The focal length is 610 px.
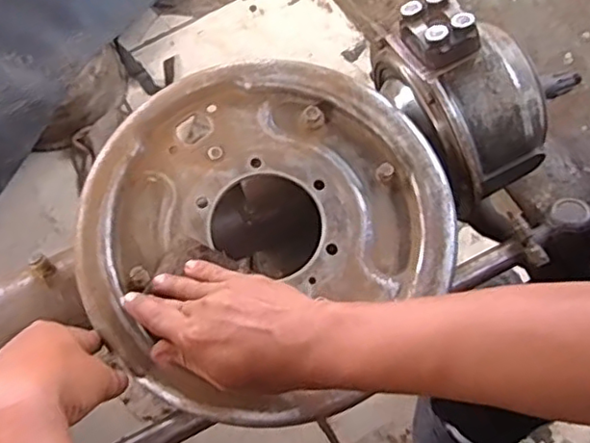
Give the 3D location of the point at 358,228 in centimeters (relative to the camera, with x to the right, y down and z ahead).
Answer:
(5.2, 0.6, 50.3)

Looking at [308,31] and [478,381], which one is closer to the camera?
[478,381]

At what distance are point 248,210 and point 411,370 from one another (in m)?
0.23

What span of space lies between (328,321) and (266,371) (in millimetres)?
52

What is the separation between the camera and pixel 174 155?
0.52 meters

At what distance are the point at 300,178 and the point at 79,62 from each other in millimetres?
510

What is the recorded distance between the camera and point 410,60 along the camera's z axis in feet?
1.78

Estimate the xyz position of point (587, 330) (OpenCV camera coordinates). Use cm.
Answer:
(15.0, 5.6, 31.8)

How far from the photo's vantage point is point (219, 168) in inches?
20.44

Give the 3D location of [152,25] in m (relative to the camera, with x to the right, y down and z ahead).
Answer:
(-0.241, -0.331, 1.027)

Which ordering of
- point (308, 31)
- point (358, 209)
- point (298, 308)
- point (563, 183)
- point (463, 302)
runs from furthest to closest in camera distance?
1. point (308, 31)
2. point (563, 183)
3. point (358, 209)
4. point (298, 308)
5. point (463, 302)

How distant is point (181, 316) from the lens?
433 millimetres

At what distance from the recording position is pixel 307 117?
0.52m

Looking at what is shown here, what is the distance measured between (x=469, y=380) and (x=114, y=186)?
1.036 feet

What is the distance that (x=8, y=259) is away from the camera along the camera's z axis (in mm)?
885

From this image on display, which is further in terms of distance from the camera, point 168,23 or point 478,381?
point 168,23

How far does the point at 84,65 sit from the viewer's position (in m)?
0.87

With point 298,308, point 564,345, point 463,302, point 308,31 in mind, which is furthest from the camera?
point 308,31

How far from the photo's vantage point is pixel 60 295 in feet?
1.69

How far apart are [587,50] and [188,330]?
849 millimetres

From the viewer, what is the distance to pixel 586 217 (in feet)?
1.67

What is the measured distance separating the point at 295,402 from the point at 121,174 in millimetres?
231

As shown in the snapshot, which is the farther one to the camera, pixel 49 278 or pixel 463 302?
pixel 49 278
